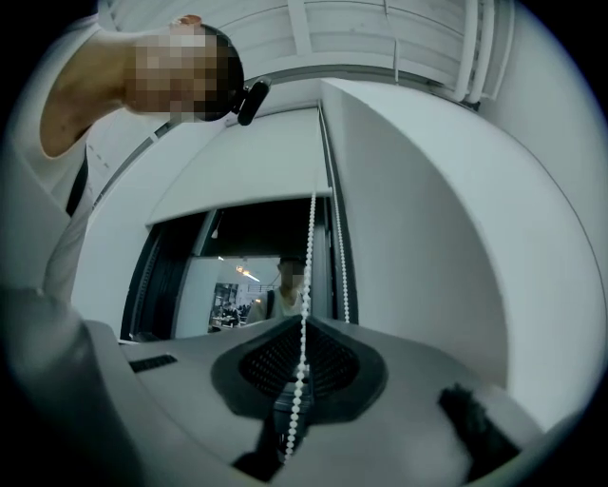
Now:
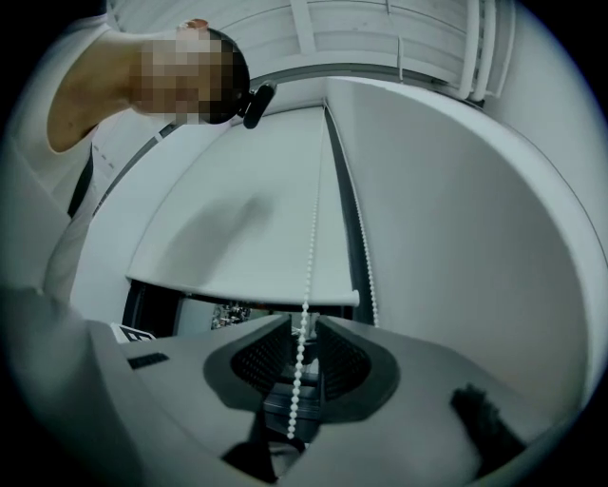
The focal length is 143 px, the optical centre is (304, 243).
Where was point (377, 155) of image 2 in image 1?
[360, 167]
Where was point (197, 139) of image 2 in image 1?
[195, 136]
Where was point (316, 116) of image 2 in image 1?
[311, 117]
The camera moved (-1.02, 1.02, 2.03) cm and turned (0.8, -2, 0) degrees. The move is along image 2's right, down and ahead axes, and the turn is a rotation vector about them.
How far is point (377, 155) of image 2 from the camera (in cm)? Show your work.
In image 1: (360, 167)
Lens distortion: too large to triangulate
Depth ≈ 16.0 cm
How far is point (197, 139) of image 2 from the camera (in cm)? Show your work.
In image 1: (195, 136)
Lens distortion: too large to triangulate
Depth ≈ 60.4 cm
